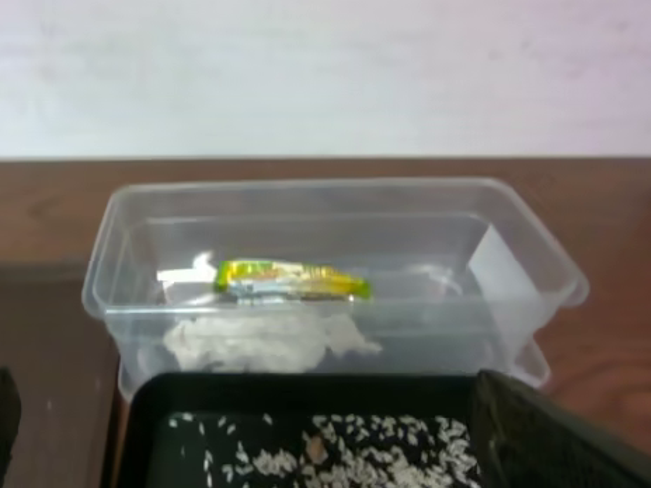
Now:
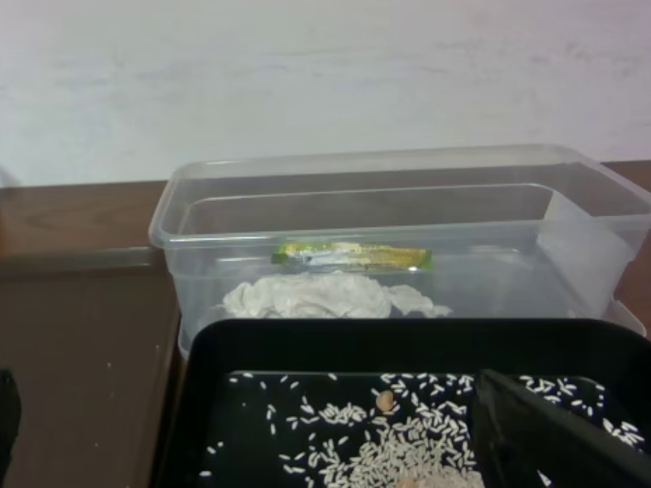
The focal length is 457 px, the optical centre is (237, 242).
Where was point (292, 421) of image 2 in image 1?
[227, 471]
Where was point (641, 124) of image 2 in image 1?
[580, 123]
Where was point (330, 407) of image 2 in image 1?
[263, 454]
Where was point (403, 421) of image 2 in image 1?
[329, 470]
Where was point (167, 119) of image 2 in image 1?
[106, 97]
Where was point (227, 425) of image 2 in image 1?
[166, 475]
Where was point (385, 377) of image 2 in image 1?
[316, 421]
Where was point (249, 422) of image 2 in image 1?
[186, 472]
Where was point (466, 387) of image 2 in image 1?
[389, 432]
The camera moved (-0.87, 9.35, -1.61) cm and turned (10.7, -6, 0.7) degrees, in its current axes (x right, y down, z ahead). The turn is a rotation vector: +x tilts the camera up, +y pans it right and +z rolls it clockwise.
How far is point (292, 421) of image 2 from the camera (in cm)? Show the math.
Match in image 1: (227, 471)
Lens distortion: small
Without the rotation = (227, 471) rotated by (-10.7, 6, -0.7) degrees = (281, 591)
Disparity in y = 591 - 421 = 170 px
Pixels from centre = 591 - 242 = 349 px
Depth = (focal length · move down - pixels from centre · move ahead) / disparity = (457 · 9.35 - 349 · (-1.61)) / 170 = (4272.95 - (-561.89)) / 170 = 4834.84 / 170 = 28.4 cm
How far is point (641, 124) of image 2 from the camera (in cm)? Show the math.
Match in image 1: (580, 123)
Lens distortion: small
Without the rotation = (580, 123) rotated by (-10.7, 6, -0.7) degrees = (647, 200)
Disparity in y = 200 - 124 = 76 px
Pixels from centre = 200 - 242 = -42 px
Depth = (focal length · move down - pixels from centre · move ahead) / disparity = (457 · 9.35 - (-42) · (-1.61)) / 76 = (4272.95 - 67.62) / 76 = 4205.33 / 76 = 55.3 cm
